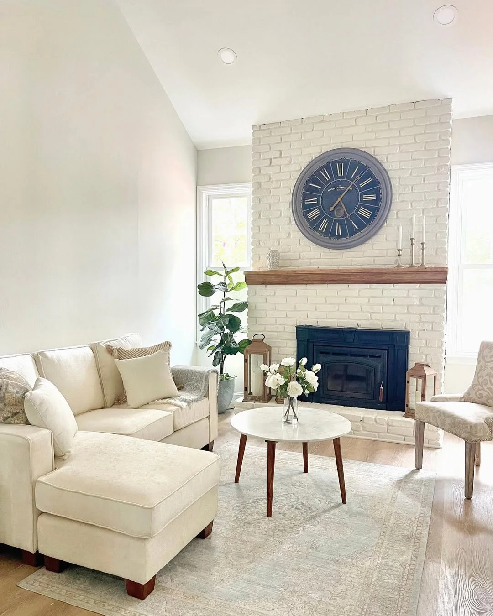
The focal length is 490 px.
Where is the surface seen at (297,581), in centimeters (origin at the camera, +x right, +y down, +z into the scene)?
(22, 119, 214)

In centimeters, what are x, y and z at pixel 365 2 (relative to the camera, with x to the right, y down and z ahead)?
(87, -225, 361)

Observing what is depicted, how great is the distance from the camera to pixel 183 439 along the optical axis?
3467 mm

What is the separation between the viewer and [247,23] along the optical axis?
3.95 meters

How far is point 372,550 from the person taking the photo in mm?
2387

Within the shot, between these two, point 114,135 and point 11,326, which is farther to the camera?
point 114,135

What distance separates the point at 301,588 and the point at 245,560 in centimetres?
32

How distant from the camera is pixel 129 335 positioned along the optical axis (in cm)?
406

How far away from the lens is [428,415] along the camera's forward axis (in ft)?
11.0

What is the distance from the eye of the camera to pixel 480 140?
4.53m

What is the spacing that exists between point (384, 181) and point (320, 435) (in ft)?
8.64

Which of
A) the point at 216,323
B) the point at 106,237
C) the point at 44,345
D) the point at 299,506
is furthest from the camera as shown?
the point at 216,323

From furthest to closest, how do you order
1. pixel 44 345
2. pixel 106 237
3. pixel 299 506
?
pixel 106 237 → pixel 44 345 → pixel 299 506

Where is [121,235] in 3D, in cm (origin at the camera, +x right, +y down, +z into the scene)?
(-107, -63, 423)

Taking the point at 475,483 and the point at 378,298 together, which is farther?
the point at 378,298

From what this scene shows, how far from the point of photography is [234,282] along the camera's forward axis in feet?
18.1

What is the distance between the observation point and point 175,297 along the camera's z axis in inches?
203

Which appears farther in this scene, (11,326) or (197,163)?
(197,163)

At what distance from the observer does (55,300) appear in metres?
3.48

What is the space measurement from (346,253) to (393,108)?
1349mm

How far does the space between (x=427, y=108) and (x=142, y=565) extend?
13.5 ft

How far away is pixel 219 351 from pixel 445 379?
2.28m

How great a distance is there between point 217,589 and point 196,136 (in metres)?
4.55
